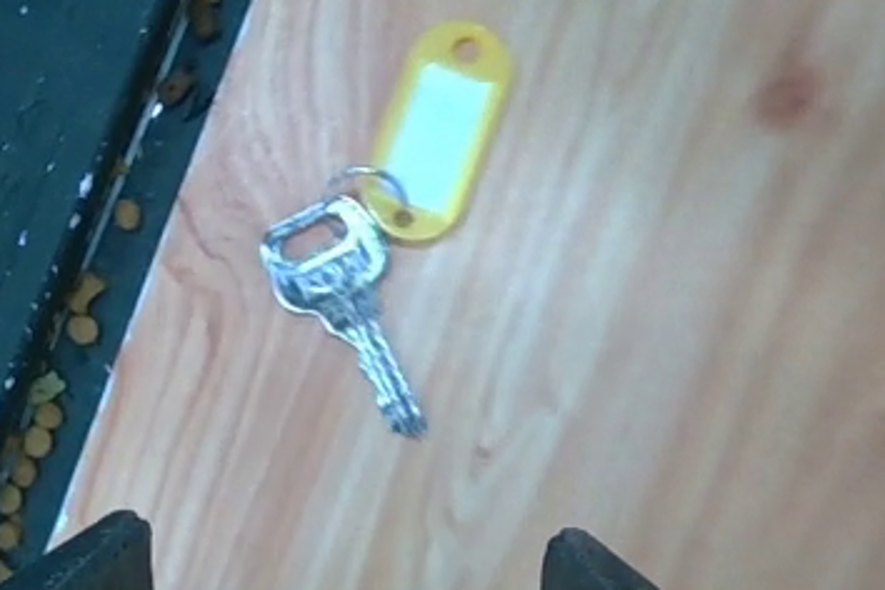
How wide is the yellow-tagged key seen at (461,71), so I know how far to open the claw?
2.2 centimetres.
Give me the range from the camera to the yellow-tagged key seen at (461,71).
22.9 centimetres.
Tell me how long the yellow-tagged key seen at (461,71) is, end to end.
5.1 centimetres.
